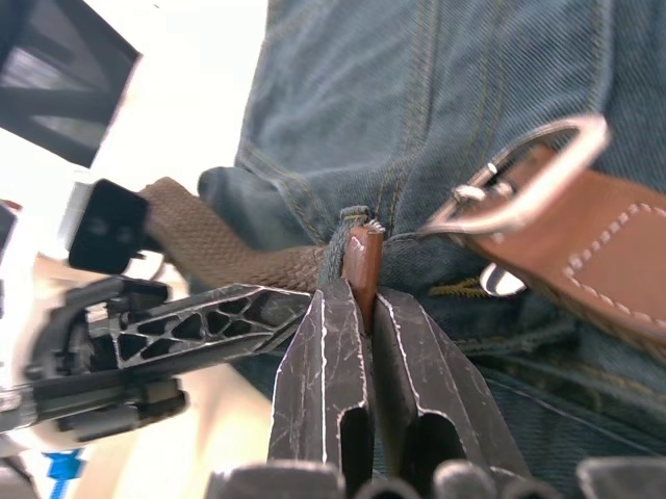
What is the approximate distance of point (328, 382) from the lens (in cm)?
6.2

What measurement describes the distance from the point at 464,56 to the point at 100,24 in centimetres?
92.1

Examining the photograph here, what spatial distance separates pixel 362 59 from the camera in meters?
0.221

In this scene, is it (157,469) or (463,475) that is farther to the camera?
(157,469)

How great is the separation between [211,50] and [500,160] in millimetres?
437

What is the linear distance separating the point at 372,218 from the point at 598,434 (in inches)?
3.58

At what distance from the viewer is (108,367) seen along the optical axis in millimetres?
148

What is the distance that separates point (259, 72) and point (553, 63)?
234mm

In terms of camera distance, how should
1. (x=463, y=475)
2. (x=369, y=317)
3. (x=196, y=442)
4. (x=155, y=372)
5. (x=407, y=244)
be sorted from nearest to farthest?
(x=463, y=475) < (x=369, y=317) < (x=407, y=244) < (x=155, y=372) < (x=196, y=442)

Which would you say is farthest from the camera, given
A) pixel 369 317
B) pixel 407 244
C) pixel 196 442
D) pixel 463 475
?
pixel 196 442

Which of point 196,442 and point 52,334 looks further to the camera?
point 196,442

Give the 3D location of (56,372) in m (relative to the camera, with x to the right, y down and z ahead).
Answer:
(-0.100, 0.044, 0.143)

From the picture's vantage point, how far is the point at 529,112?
0.129 m

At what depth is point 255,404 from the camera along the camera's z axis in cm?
18.2

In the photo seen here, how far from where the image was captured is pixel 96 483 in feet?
0.859

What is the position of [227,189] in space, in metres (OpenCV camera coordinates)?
(-0.059, -0.032, 0.218)

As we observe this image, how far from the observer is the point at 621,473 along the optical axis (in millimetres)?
50

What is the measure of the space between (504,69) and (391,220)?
0.067m

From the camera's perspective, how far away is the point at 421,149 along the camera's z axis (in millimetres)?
158

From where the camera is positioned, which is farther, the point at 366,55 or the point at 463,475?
the point at 366,55

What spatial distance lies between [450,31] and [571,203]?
4.61 inches

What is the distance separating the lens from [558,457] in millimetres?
93

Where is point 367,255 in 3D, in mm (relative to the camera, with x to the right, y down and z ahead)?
(7, 2, 97)
